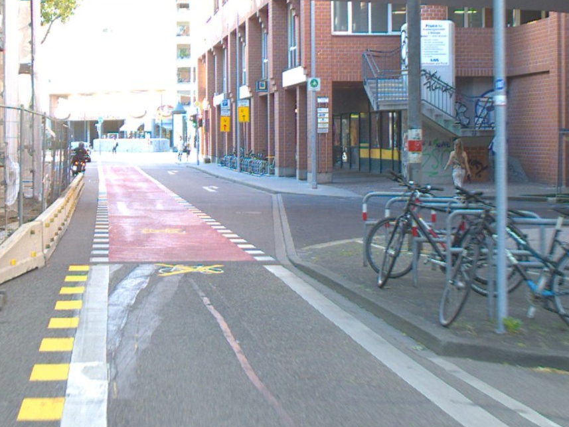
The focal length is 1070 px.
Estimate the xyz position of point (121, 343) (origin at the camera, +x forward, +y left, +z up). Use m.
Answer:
(8.54, 1.30, -0.99)

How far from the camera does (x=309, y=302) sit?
10.9 meters

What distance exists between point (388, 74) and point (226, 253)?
25.4 metres

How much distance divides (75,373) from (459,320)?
3.30 metres

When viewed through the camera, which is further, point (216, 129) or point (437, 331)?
point (216, 129)

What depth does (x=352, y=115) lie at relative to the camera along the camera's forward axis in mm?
51601

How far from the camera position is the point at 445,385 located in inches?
289

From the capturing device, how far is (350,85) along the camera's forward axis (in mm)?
43107

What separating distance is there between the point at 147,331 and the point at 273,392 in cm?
238

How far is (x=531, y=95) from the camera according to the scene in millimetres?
36774

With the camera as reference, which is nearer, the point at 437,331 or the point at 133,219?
the point at 437,331

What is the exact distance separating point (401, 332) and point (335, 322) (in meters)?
0.71

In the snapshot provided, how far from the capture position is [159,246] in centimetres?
1668

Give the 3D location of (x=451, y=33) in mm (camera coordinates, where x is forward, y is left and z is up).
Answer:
(36361, -5602, 5786)

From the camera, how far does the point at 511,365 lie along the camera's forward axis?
8017 mm

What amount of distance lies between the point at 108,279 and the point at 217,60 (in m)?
59.6

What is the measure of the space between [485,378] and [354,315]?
112 inches

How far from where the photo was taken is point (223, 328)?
9.39 metres

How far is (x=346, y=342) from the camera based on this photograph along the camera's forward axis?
28.9 ft

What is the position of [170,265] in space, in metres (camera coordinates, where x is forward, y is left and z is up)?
(13.96, 1.49, -0.65)

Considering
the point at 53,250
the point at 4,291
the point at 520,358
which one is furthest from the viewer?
the point at 53,250

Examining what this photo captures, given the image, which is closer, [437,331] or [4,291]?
[437,331]

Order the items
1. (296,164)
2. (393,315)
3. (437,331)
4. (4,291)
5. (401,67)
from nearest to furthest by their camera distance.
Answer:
(437,331) → (393,315) → (4,291) → (401,67) → (296,164)
